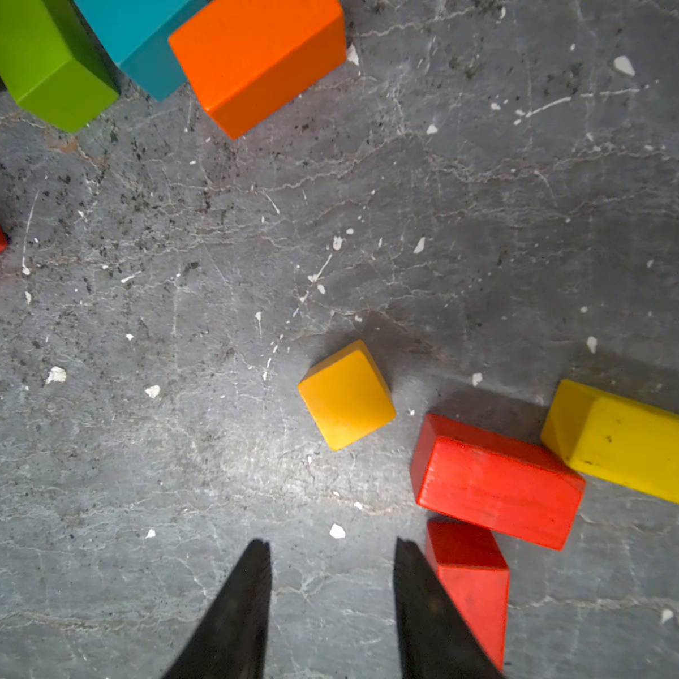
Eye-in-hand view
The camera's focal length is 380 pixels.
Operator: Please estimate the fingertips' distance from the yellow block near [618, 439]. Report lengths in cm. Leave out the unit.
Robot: 11.6
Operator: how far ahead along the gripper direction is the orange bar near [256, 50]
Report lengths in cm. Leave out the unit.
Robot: 10.1
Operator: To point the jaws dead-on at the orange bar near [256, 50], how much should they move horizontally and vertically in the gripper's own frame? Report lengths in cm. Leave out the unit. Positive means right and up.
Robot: -3.1, 11.3
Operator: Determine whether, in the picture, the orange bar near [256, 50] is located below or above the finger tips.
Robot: above
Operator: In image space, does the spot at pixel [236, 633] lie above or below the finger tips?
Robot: below
